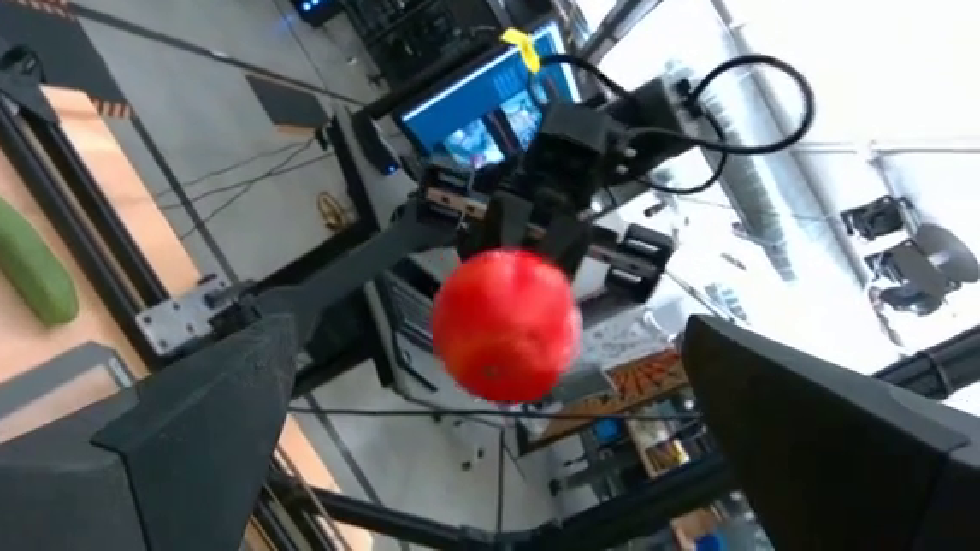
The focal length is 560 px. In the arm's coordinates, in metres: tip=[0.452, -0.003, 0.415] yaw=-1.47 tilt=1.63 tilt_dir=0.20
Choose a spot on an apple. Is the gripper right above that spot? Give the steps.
Apple: at (508, 324)
Where the gripper would land: below the image
Offset right in the image ≈ 0.058 m
Offset up in the image ≈ 0.150 m
Image right, in the arm's axes = (cos(yaw), sin(yaw)) = (cos(-1.47), sin(-1.47)) = (0.101, -0.995)
Image up, in the arm's axes = (-sin(yaw), cos(yaw)) = (0.995, 0.101)
Move = offset right · image right + offset up · image up = 0.058 · (0.101, -0.995) + 0.150 · (0.995, 0.101) = (0.155, -0.043) m
New position = tip + move = (0.452, -0.003) + (0.155, -0.043) = (0.607, -0.046) m
Distance to move = √(0.155² + (-0.043)²) = 0.161 m
Lined up (within 0.02 m)? 0.161 ≥ 0.02, so no
